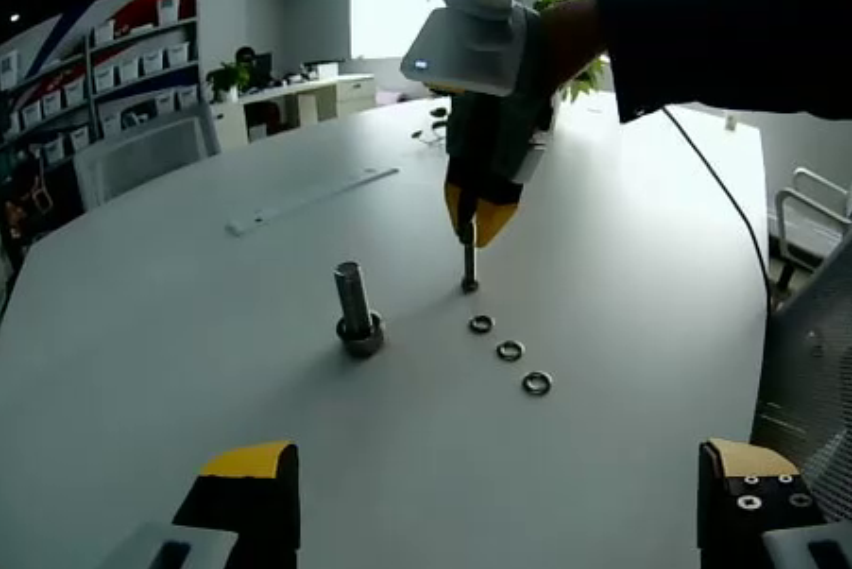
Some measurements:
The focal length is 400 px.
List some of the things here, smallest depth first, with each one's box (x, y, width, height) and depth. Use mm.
- metal bolt: [334, 261, 38, 77], 256 mm
- small metal ring: [521, 371, 31, 26], 268 mm
- white cabinet: [212, 102, 37, 51], 2289 mm
- green potted plant: [206, 62, 43, 40], 2409 mm
- white desk: [212, 74, 164, 77], 2993 mm

